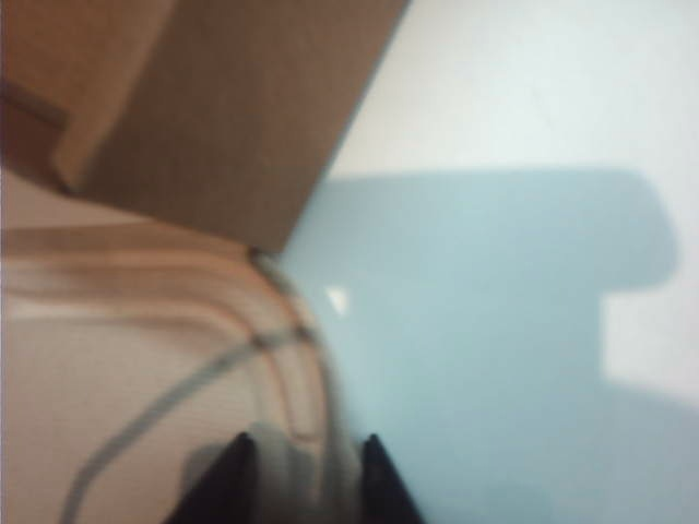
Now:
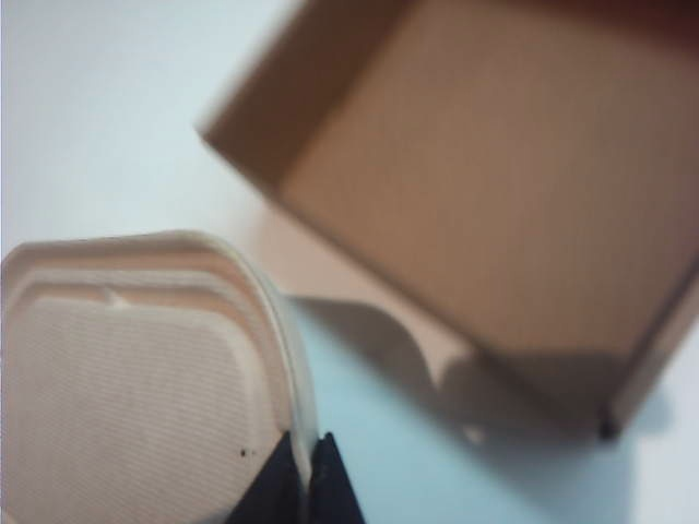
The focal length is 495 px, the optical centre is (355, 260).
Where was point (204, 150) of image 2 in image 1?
out of view
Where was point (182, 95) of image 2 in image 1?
out of view
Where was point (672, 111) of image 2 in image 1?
out of view
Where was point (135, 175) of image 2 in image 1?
out of view
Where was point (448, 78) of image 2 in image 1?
out of view
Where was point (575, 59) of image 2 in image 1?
out of view
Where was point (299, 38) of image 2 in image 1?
out of view
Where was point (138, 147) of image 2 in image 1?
out of view
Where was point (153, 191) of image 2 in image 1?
out of view
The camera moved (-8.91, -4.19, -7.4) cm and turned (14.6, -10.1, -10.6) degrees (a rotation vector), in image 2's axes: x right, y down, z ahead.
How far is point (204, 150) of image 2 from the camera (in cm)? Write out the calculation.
In image 1: out of view, so can't triangulate
Depth by eye ≈ 33.5 cm
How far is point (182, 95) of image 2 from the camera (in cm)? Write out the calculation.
In image 1: out of view, so can't triangulate
Depth by eye ≈ 36.4 cm
